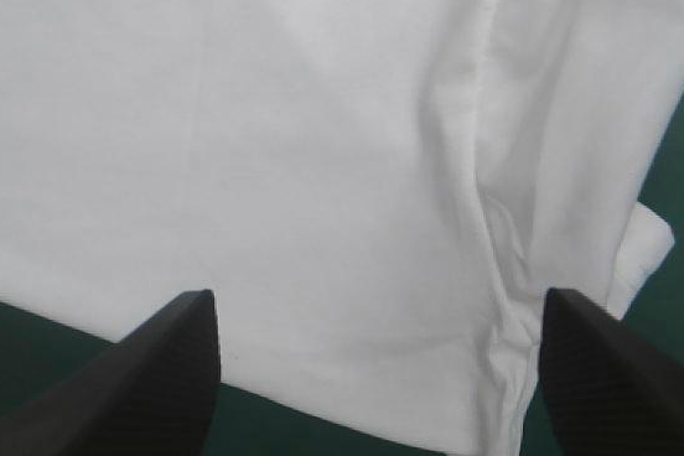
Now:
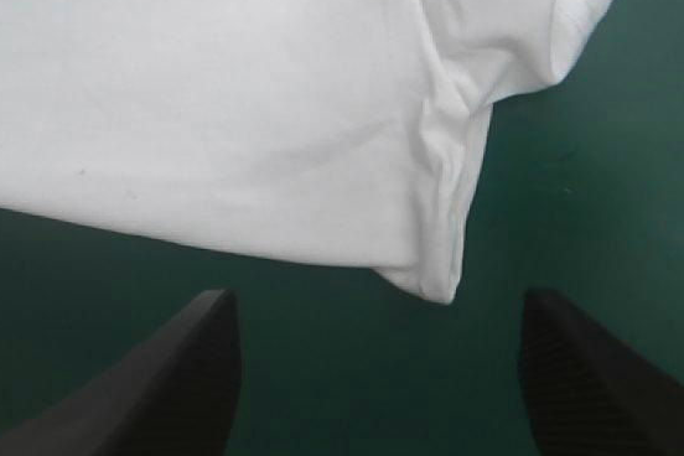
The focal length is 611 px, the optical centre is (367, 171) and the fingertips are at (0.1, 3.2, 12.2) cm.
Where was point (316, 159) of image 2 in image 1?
[395, 352]
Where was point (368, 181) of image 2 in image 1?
[439, 379]
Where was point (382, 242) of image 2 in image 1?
[448, 432]
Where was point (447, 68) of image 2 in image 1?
[514, 306]
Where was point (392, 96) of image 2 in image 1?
[463, 316]
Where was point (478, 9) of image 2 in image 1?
[543, 273]
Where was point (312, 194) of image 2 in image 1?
[389, 380]
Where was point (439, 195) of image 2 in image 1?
[502, 409]
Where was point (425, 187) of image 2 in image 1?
[490, 398]
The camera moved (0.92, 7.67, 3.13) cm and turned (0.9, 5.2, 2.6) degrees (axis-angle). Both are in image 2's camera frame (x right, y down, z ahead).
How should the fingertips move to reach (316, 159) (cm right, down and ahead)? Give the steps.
Match in image 1: (395, 352)
Lens distortion: small
With the camera's turn undone = (395, 352) rotated by (-0.9, -5.2, -2.6) degrees = (348, 362)
Disparity in y = 362 − 159 = 203 px
Pixels from centre = 362 − 171 = 191 px
Depth = (focal length × move down − pixels from centre × move ahead) ÷ disparity = (611 × 7.67 − 191 × 3.13) ÷ 203 = (4686.37 − 597.83) ÷ 203 = 4088.54 ÷ 203 = 20.1 cm
Right of the camera = (x − centre x) × depth ÷ focal length = (316 − 367) × 20.1 ÷ 611 = -1.7 cm
Down from the camera = (y − centre y) × depth ÷ focal length = (159 − 171) × 20.1 ÷ 611 = -0.4 cm
Offset = (right, down, depth) − fingertips = (-1.7, -0.4, 20.1) − (0.1, 3.2, 12.2) = (-1.8, -3.6, 7.9) cm
Is that point where the fingertips would close? no
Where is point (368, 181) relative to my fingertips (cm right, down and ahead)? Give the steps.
Match in image 1: (439, 379)
Lens distortion: small
With the camera's turn undone = (439, 379) rotated by (-0.9, -5.2, -2.6) degrees = (393, 386)
Disparity in y = 386 − 181 = 205 px
Pixels from centre = 386 − 171 = 215 px
Depth = (focal length × move down − pixels from centre × move ahead) ÷ disparity = (611 × 7.67 − 215 × 3.13) ÷ 205 = (4686.37 − 672.95) ÷ 205 = 4013.42 ÷ 205 = 19.6 cm
Right of the camera = (x − centre x) × depth ÷ focal length = (368 − 367) × 19.6 ÷ 611 = 0.0 cm
Down from the camera = (y − centre y) × depth ÷ focal length = (181 − 171) × 19.6 ÷ 611 = 0.3 cm
Offset = (right, down, depth) − fingertips = (0.0, 0.3, 19.6) − (0.1, 3.2, 12.2) = (-0.1, -2.9, 7.4) cm
Is that point where the fingertips would close? no
